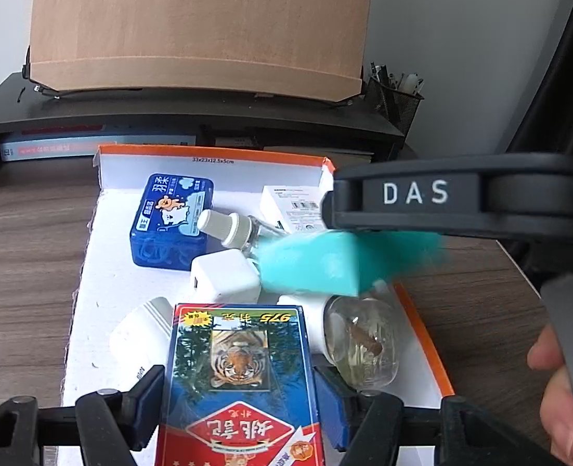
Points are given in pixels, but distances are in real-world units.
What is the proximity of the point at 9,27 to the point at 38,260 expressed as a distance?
38.2cm

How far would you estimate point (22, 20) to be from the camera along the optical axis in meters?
0.385

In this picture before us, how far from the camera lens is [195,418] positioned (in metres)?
0.118

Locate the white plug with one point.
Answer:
[224,279]

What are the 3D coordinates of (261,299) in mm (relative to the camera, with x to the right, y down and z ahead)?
(-17, 47, 271)

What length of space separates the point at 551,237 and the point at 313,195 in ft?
0.986

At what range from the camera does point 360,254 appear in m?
0.136

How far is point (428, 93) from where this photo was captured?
0.664 meters

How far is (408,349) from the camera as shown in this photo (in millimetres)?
242

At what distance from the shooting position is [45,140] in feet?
1.198

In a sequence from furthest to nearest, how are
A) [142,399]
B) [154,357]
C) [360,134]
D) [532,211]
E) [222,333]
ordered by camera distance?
[360,134], [154,357], [222,333], [142,399], [532,211]

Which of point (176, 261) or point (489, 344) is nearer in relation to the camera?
point (176, 261)

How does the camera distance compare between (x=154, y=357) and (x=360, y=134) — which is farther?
(x=360, y=134)

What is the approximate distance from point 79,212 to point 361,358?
0.899 ft

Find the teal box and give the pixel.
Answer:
[310, 262]

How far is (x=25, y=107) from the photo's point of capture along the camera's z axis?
0.318 m

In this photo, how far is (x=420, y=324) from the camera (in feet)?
0.802

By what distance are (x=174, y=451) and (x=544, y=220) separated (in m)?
0.124

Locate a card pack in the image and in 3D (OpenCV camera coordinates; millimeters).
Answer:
[238,387], at (-16, 55, 130)

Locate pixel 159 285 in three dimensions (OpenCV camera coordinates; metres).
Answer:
(-0.094, 0.038, 0.274)

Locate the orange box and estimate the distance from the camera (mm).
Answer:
(424,330), 241 mm
